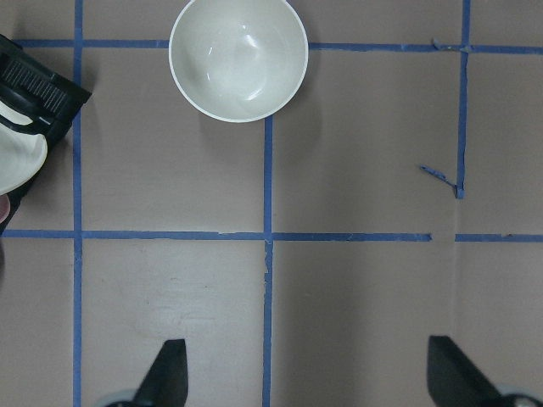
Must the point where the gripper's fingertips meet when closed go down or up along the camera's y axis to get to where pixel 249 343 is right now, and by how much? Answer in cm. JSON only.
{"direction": "down", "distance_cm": 11.9}

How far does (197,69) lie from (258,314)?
308mm

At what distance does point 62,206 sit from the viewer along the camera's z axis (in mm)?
495

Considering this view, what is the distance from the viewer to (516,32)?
0.495 meters

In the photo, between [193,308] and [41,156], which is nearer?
[41,156]

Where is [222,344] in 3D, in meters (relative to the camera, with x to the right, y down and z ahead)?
(-0.065, 0.178, 0.501)

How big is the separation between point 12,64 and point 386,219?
1.647ft

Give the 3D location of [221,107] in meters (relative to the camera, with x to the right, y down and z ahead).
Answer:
(-0.061, -0.113, 0.455)

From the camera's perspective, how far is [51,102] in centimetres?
48.1

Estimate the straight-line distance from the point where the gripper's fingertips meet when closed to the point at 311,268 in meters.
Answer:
0.342

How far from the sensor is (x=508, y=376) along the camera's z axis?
50.6 centimetres

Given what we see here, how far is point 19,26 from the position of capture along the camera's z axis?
48.8cm

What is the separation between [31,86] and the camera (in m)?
0.482

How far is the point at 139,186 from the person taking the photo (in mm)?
495

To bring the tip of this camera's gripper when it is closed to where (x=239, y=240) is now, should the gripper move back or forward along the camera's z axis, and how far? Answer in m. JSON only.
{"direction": "forward", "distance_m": 0.338}

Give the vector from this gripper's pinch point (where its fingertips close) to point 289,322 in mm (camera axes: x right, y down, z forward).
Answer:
(8, 92, 341)

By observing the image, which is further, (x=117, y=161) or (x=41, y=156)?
(x=117, y=161)

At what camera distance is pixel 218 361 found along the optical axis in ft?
1.645

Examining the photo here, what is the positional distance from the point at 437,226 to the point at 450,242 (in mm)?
26

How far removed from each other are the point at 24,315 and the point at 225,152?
12.93 inches

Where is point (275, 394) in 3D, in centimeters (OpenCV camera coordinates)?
(0.2, 24.3, 50.3)

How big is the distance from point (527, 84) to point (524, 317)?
0.978ft

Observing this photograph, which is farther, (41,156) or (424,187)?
(424,187)

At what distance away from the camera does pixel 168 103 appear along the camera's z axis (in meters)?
0.493

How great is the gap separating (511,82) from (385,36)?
170 millimetres
